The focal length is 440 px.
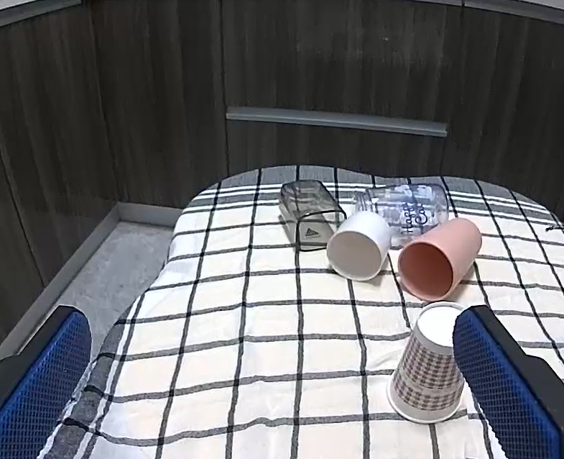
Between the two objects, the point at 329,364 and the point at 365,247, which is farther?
the point at 365,247

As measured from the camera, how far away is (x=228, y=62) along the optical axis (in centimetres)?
106.4

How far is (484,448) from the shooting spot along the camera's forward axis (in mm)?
322

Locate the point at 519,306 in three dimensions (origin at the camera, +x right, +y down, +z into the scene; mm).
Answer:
(282, 97, 467)

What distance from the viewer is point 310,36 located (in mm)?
991

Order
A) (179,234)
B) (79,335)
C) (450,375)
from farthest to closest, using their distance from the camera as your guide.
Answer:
(179,234) → (450,375) → (79,335)

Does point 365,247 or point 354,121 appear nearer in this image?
point 365,247

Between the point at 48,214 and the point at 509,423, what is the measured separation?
1133mm

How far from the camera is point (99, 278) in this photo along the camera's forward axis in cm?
120.9

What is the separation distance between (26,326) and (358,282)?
87.5 centimetres

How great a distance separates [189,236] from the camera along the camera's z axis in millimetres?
584

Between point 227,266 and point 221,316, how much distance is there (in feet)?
0.283

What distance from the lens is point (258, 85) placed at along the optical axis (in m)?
1.088

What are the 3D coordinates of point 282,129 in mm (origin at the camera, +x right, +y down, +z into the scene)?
(2, -262, 1146)

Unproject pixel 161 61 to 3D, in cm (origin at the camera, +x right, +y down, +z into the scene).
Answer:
(-32.4, -44.4, 108.8)

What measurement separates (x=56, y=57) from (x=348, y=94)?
74.3 cm

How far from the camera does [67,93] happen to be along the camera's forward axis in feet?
3.293

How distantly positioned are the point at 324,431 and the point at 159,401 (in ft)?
0.484

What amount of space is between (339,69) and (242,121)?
297mm

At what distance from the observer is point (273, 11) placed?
38.15 inches

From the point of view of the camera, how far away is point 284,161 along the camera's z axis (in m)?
1.199

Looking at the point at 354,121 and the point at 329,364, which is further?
the point at 354,121

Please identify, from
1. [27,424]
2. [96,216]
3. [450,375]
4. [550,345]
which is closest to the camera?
[27,424]
